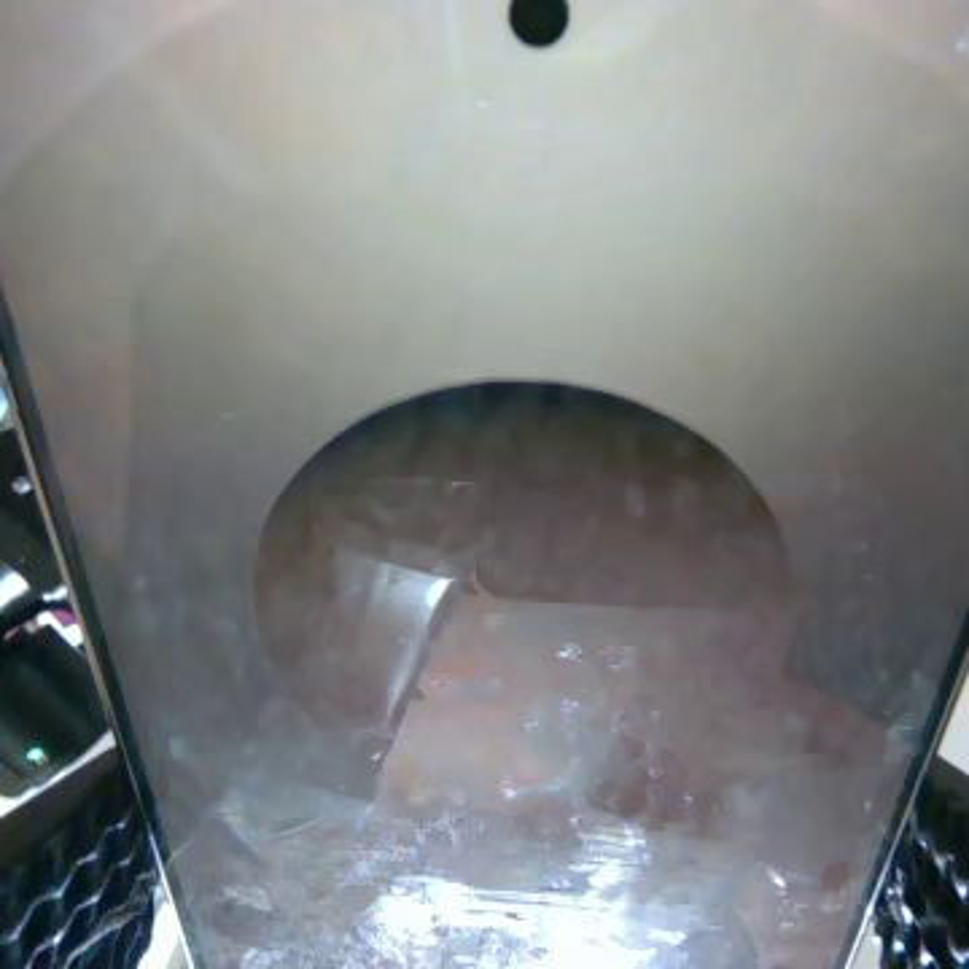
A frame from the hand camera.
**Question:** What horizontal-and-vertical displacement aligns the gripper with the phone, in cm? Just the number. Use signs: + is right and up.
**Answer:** [0.3, 5.5]

